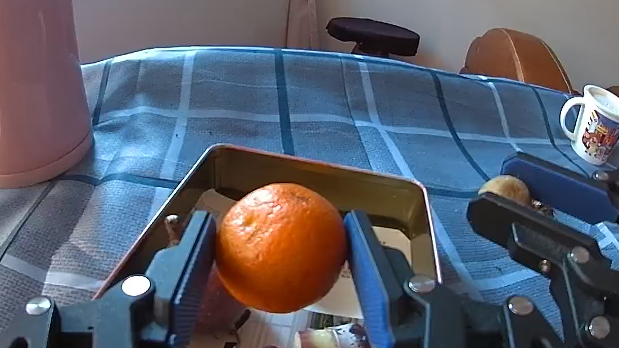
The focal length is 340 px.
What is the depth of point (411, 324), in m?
0.07
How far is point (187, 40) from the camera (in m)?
1.51
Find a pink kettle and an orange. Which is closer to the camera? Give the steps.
Pink kettle: at (34, 70), depth ≈ 22.4 cm
Orange: at (281, 251), depth ≈ 9.9 cm
Comparison: 9.9 < 22.4
Closer to the camera: orange
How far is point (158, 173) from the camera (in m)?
0.27
